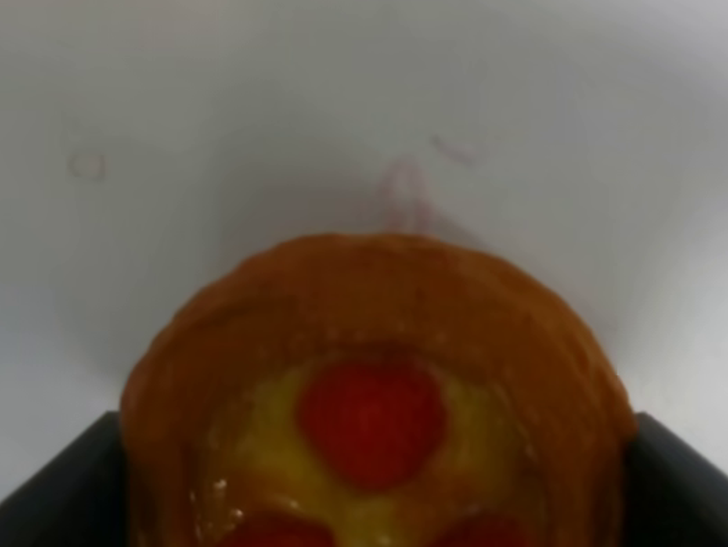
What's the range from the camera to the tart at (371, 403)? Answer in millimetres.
96 millimeters.
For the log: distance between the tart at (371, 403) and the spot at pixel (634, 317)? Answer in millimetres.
42 millimeters.
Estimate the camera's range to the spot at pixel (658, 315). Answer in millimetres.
116 millimeters.
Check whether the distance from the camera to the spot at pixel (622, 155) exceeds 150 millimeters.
No.
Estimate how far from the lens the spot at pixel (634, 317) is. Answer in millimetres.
116 millimeters.
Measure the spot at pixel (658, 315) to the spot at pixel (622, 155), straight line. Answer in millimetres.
23 millimeters.
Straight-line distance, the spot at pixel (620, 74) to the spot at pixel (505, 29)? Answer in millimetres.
16 millimeters.
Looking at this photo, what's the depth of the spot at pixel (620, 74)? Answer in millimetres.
108 millimeters.
